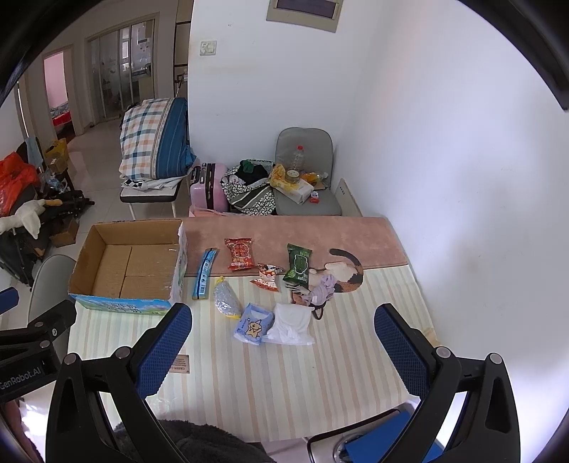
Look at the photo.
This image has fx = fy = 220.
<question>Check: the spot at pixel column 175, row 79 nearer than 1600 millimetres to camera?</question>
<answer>No</answer>
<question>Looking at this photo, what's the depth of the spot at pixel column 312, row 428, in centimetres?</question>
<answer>37.2 centimetres</answer>
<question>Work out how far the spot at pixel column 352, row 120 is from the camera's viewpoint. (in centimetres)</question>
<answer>110.4 centimetres</answer>
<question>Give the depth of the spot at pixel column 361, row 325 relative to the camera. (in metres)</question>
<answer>0.565 metres</answer>
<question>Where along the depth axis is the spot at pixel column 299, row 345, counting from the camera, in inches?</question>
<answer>20.0 inches</answer>
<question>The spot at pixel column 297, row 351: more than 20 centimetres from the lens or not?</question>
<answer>Yes</answer>
